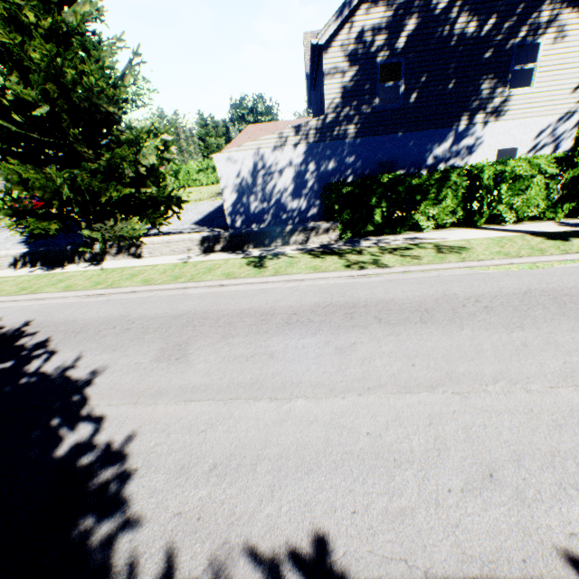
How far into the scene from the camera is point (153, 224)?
513 inches

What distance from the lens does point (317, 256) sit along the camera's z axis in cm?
962

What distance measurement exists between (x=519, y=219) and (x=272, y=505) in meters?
12.5

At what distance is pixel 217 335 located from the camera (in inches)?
244

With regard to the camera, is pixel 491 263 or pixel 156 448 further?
pixel 491 263

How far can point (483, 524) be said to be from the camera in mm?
2779

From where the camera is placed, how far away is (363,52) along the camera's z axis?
11.1 meters

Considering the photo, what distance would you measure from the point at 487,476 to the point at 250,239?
9.47 metres

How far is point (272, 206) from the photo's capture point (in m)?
13.9

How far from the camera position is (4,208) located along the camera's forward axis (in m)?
10.4

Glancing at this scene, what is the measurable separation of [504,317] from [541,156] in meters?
8.70

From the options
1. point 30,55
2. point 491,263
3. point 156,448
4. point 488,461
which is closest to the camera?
point 488,461

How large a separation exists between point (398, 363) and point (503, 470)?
1913mm

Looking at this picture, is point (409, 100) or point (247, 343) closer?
point (247, 343)

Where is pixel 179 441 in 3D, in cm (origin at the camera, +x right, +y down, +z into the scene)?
(-150, 207, 395)

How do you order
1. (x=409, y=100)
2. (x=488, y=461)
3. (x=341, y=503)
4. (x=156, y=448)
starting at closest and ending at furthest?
(x=341, y=503) → (x=488, y=461) → (x=156, y=448) → (x=409, y=100)

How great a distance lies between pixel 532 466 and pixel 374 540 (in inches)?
77.6

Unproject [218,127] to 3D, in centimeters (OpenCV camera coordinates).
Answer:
(-1401, -3203, 5709)

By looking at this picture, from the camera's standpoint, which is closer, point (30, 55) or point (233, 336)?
point (233, 336)

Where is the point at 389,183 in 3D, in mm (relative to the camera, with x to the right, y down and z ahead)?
(3704, -3939, 10727)

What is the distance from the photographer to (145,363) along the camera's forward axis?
557 cm

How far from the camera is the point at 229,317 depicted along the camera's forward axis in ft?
22.3

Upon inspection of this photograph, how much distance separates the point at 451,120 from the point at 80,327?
15.0 metres
